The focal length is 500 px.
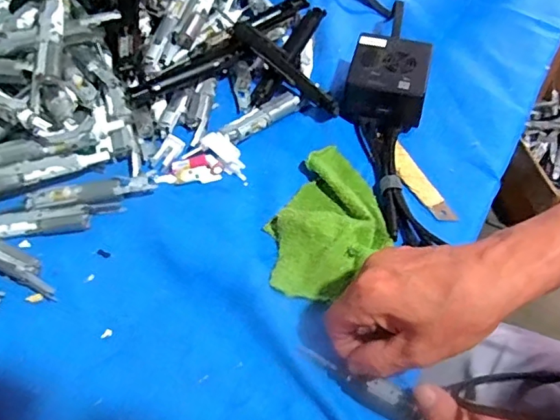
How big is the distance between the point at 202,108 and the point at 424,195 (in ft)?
0.744

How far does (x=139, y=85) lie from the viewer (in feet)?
1.612

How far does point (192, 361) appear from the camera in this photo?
1.196 feet

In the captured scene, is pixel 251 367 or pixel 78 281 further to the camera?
pixel 78 281

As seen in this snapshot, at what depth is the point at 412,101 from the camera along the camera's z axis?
439 millimetres

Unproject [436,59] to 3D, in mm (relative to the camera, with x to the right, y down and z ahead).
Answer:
(163, -157, 511)

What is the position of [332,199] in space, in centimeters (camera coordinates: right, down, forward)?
(4.6, -0.9, 42.8)

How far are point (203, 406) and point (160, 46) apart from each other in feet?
1.125

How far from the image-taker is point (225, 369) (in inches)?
14.14

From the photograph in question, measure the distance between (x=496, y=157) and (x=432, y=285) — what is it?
0.217 m

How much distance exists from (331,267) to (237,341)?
8.8cm

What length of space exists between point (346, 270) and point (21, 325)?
244 millimetres

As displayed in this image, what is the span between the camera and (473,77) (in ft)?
1.640

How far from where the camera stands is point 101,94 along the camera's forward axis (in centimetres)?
49.0

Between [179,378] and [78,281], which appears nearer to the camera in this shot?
[179,378]

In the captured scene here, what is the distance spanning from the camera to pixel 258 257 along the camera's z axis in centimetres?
39.6

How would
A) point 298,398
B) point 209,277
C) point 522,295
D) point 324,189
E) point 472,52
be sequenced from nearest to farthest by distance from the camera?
1. point 522,295
2. point 298,398
3. point 209,277
4. point 324,189
5. point 472,52

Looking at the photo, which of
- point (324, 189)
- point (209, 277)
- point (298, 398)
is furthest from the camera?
point (324, 189)

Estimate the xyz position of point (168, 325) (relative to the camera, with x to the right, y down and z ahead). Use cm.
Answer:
(-8.2, 8.6, 38.1)

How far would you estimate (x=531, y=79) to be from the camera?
1.627 ft

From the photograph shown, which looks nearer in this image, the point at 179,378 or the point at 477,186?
the point at 179,378

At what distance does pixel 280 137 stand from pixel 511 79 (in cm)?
24.6

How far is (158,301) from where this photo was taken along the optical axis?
391 mm
